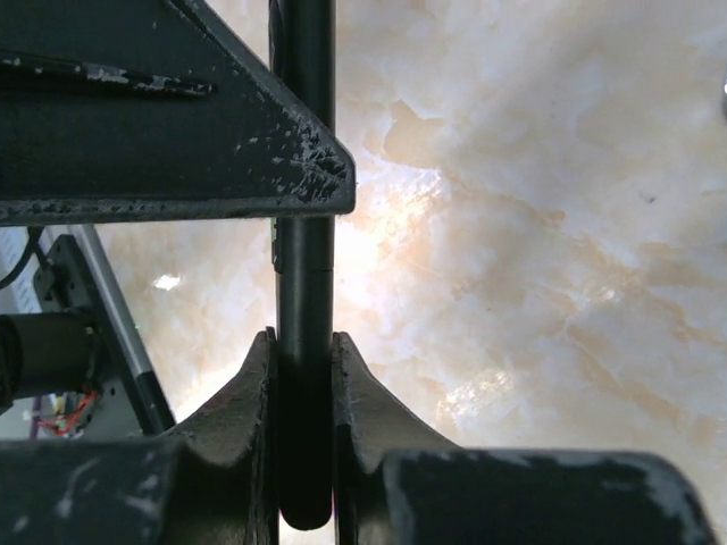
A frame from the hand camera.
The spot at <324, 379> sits 11.1 centimeters from the camera.
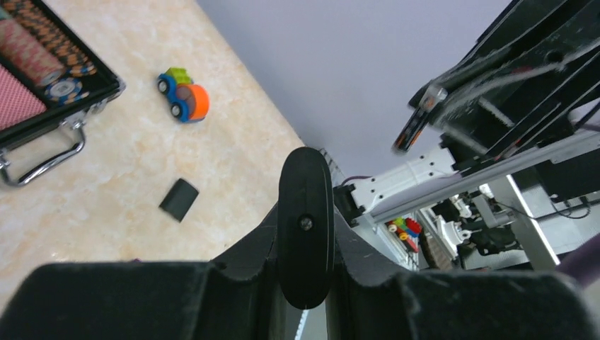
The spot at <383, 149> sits 90.0 centimeters from the camera.
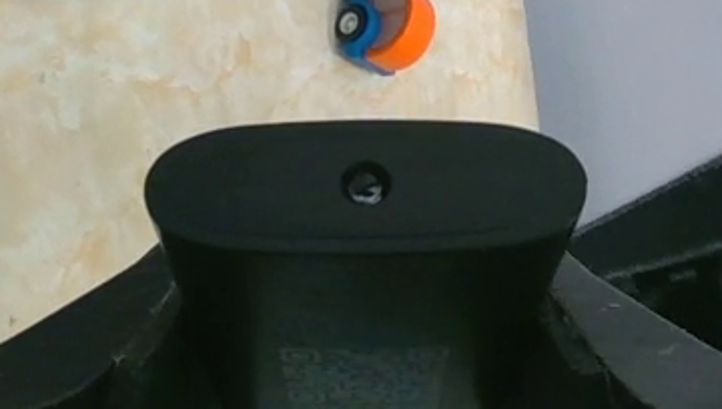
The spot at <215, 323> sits 10.2 centimeters from the camera.
